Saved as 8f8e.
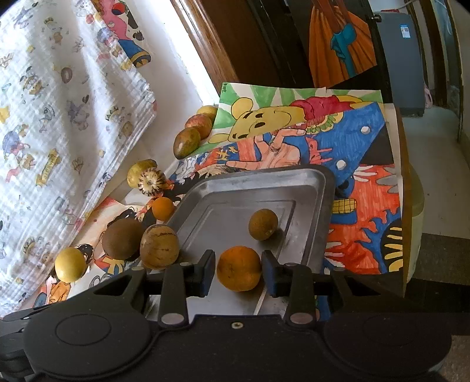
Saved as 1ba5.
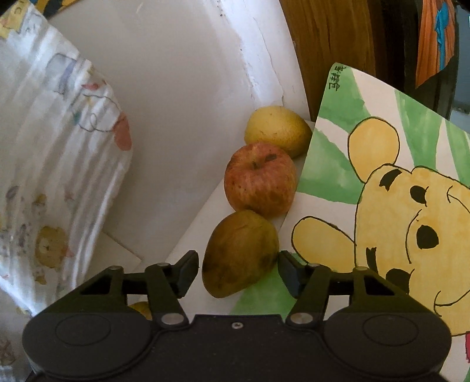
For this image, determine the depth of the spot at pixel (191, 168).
21.0 centimeters.
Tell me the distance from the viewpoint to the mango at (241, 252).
14.2 centimeters.
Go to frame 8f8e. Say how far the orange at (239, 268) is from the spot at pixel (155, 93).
49.7 centimeters.
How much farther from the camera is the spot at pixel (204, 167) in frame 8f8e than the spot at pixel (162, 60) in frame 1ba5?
22.9 centimeters.
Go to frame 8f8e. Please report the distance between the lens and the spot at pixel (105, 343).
4.0 centimeters.
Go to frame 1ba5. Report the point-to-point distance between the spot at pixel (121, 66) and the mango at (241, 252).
16.2 centimeters.
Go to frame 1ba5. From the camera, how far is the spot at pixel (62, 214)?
10.0 centimeters.
